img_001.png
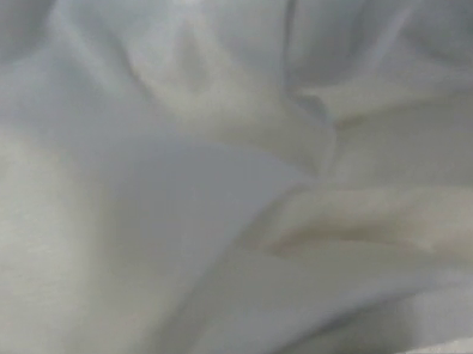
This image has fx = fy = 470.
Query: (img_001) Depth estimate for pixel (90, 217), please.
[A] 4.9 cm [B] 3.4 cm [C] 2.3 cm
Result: [A] 4.9 cm
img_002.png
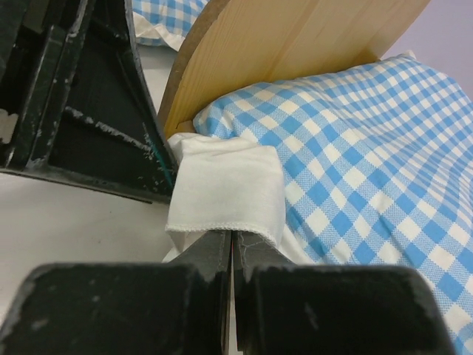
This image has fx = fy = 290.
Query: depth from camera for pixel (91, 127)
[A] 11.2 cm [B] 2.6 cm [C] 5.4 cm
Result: [A] 11.2 cm
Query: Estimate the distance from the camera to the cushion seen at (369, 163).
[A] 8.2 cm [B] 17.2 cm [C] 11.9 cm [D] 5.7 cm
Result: [B] 17.2 cm
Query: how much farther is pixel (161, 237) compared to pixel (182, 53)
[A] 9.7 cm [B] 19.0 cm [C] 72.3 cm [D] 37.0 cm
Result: [A] 9.7 cm
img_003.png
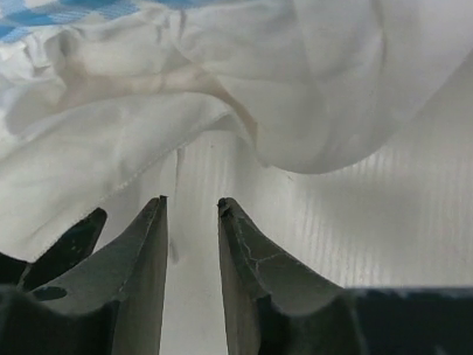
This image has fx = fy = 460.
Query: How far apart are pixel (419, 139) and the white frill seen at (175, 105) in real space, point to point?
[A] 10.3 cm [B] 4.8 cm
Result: [A] 10.3 cm
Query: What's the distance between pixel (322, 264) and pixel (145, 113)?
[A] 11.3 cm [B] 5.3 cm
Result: [A] 11.3 cm
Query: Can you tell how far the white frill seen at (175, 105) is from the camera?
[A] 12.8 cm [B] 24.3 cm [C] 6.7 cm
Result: [A] 12.8 cm
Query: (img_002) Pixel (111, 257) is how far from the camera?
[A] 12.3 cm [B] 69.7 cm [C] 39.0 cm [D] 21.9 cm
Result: [D] 21.9 cm
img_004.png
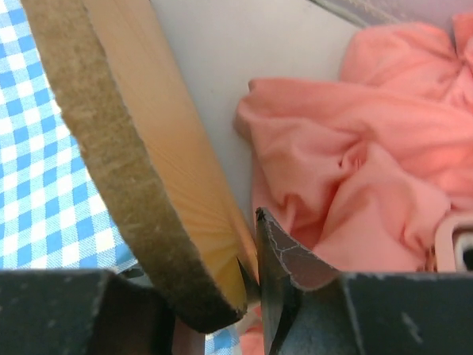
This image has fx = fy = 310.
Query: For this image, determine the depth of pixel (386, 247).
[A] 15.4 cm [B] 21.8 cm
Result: [B] 21.8 cm
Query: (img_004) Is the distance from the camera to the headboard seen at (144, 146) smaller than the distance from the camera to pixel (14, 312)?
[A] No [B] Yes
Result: [A] No
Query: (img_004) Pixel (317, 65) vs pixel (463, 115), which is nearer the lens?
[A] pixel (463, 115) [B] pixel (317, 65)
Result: [A] pixel (463, 115)
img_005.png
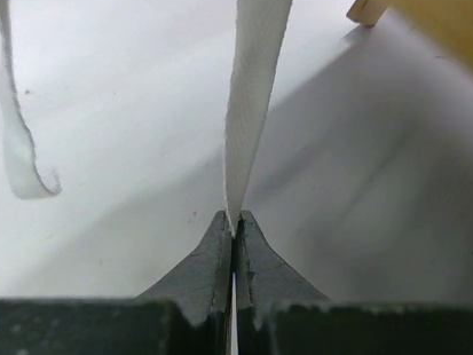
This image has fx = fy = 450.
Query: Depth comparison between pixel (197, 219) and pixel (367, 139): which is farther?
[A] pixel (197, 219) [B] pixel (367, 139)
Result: [B] pixel (367, 139)
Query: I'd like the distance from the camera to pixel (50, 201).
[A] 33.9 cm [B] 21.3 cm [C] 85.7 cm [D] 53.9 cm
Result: [B] 21.3 cm
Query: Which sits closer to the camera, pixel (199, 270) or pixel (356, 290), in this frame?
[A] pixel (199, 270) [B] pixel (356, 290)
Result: [A] pixel (199, 270)
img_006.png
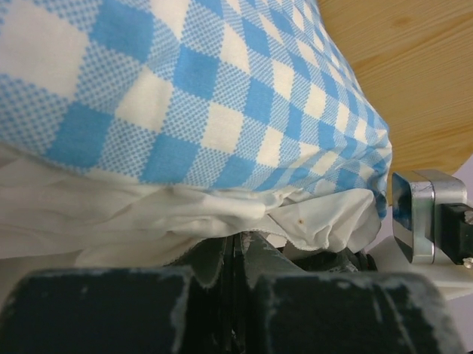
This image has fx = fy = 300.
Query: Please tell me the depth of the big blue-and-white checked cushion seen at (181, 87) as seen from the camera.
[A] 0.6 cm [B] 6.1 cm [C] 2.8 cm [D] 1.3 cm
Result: [B] 6.1 cm
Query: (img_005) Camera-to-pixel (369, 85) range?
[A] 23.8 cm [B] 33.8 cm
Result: [B] 33.8 cm
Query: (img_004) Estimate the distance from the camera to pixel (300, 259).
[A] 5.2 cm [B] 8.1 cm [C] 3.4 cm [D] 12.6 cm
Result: [B] 8.1 cm
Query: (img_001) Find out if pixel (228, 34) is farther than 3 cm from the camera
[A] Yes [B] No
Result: [A] Yes
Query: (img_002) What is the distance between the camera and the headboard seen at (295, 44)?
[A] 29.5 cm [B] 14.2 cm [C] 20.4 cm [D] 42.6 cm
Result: [C] 20.4 cm
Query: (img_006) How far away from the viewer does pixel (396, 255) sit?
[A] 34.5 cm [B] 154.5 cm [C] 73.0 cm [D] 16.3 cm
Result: [D] 16.3 cm
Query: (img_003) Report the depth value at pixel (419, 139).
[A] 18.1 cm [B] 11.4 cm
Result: [A] 18.1 cm
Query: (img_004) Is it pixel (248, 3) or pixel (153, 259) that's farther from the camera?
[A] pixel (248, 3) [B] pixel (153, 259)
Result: [A] pixel (248, 3)
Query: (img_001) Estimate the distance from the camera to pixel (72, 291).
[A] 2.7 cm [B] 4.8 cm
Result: [B] 4.8 cm
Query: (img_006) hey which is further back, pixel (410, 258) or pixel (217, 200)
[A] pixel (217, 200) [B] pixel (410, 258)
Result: [B] pixel (410, 258)
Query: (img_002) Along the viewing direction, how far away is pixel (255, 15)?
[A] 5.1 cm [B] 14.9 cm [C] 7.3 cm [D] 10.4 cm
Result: [B] 14.9 cm
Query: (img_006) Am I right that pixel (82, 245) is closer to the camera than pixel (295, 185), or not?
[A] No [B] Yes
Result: [B] Yes
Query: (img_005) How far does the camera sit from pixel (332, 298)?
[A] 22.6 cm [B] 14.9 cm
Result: [A] 22.6 cm
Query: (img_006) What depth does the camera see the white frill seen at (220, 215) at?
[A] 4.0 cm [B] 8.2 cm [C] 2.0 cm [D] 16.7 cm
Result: [B] 8.2 cm
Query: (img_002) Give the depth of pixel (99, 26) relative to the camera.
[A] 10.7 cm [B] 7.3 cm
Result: [A] 10.7 cm
